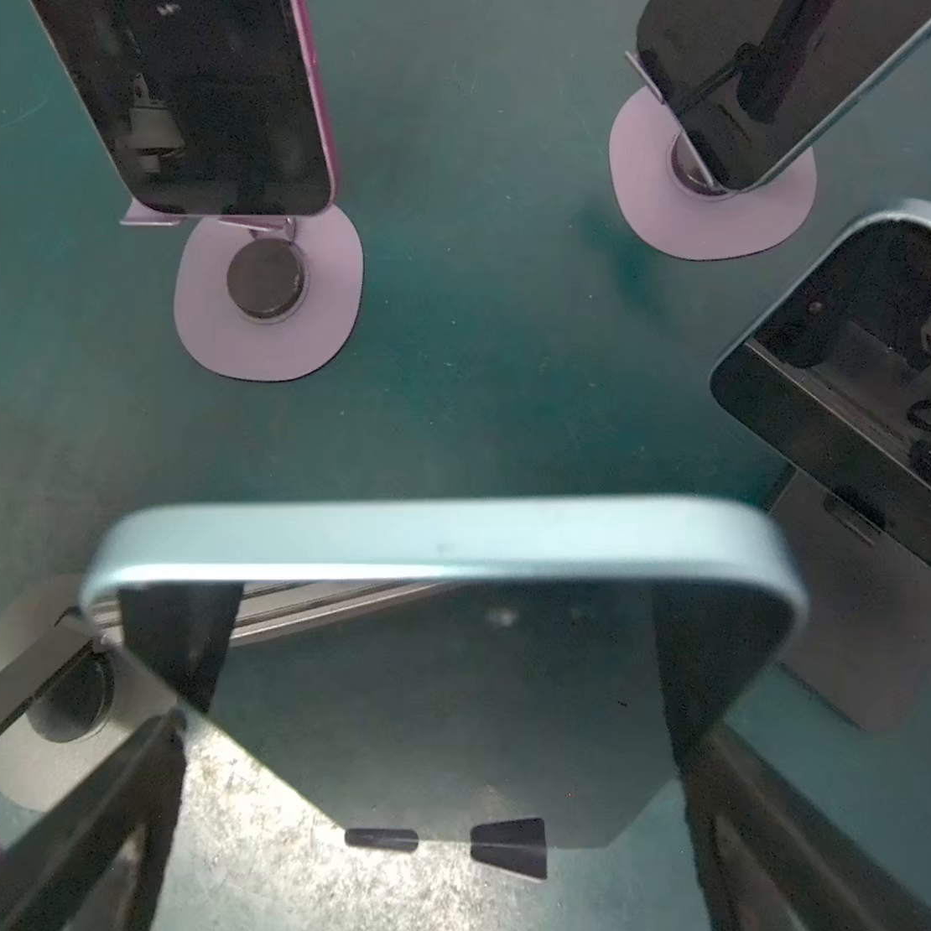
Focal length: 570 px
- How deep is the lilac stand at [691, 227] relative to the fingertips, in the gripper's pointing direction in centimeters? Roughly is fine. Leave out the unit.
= 18
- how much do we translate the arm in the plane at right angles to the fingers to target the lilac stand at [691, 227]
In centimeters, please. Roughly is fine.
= right: 11, up: 5
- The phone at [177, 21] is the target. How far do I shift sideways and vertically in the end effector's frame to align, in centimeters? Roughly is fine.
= left: 6, up: 11
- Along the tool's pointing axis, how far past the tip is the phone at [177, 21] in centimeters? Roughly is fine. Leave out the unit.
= 11
